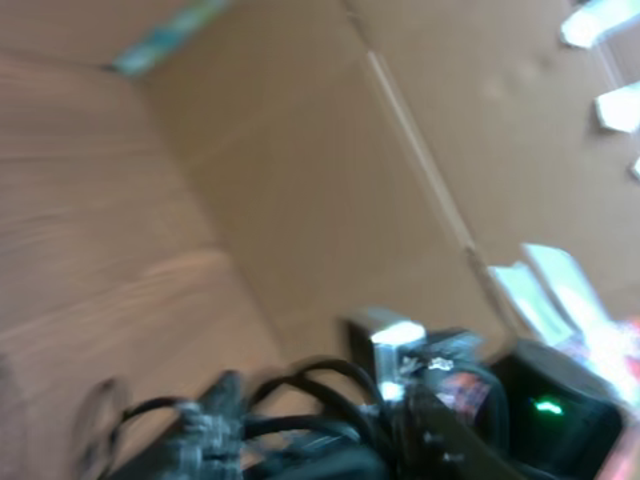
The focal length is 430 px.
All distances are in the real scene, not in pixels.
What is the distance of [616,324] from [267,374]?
630mm

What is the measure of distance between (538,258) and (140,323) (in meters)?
0.649

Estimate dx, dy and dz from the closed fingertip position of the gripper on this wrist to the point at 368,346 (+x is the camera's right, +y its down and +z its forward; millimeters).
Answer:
(24, 20, 126)

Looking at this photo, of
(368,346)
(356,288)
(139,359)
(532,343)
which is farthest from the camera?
(356,288)

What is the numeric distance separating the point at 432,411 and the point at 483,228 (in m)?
0.726

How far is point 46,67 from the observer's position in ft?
2.234

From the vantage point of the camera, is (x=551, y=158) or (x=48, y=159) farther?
(x=551, y=158)

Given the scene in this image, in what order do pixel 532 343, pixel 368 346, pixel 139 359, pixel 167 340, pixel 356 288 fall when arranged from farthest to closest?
pixel 356 288, pixel 167 340, pixel 139 359, pixel 532 343, pixel 368 346

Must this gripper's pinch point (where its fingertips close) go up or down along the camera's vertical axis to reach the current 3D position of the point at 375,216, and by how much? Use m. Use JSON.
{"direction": "up", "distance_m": 0.076}

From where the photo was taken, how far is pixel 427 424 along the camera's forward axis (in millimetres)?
73

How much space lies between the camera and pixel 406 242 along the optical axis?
788mm

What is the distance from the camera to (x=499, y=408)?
0.241 metres

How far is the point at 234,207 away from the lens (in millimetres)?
866

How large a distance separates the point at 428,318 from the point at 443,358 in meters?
0.615

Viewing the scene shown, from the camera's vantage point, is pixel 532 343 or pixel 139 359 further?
pixel 139 359

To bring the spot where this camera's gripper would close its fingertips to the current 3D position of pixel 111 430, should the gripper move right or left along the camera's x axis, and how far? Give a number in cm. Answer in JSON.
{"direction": "left", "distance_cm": 25.1}

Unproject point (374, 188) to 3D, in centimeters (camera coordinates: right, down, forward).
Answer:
(9.8, -9.3, 78.3)

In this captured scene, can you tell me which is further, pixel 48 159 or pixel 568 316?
pixel 568 316

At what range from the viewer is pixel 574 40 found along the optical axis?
0.654 m

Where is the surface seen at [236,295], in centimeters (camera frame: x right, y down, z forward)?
(-16.4, 11.0, 86.1)

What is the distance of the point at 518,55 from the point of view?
679mm

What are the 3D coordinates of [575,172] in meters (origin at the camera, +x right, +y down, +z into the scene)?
(0.415, -0.109, 0.693)

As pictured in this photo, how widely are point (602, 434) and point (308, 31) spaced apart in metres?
0.729

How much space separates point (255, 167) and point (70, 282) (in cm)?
39.1

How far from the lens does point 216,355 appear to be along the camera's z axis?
2.419 feet

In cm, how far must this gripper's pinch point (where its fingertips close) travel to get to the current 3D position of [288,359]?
85.1

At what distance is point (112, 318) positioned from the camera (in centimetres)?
59.3
